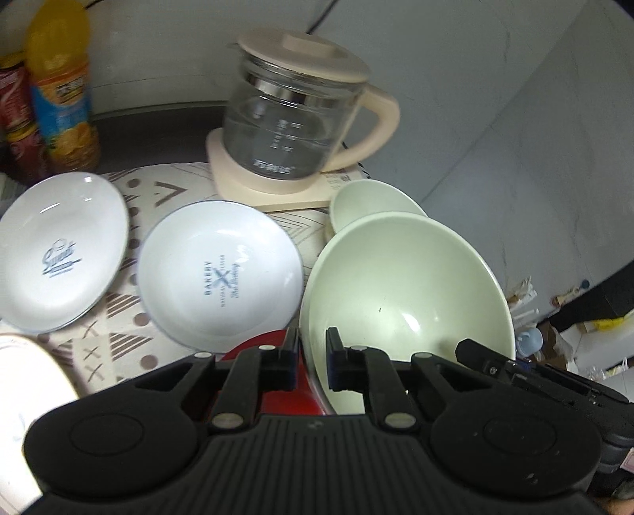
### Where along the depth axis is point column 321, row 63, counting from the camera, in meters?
Approximately 0.240 meters.

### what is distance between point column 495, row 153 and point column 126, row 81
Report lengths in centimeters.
Somewhere around 92.5 centimeters.

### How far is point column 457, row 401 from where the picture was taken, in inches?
About 2.4 inches from the camera.

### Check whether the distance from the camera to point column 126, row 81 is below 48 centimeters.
yep

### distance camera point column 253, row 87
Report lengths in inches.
Roughly 9.8 inches from the viewpoint.

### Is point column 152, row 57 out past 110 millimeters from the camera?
yep

